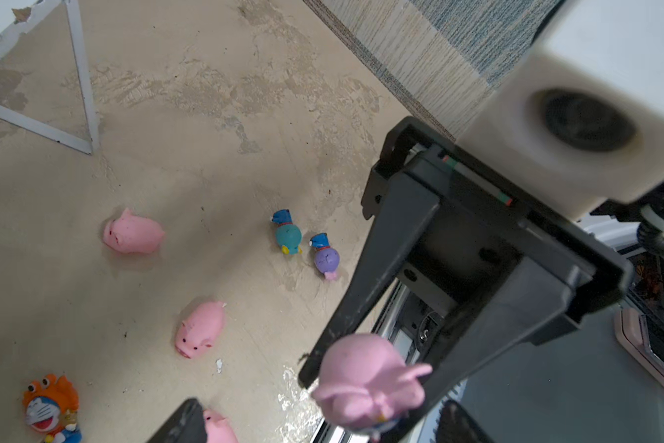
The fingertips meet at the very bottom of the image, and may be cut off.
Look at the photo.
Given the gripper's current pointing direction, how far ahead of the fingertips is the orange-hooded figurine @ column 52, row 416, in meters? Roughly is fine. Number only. 0.09
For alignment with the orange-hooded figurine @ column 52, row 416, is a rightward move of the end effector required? No
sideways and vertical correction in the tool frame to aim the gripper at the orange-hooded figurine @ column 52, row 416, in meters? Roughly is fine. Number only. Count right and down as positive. -0.18, 0.12
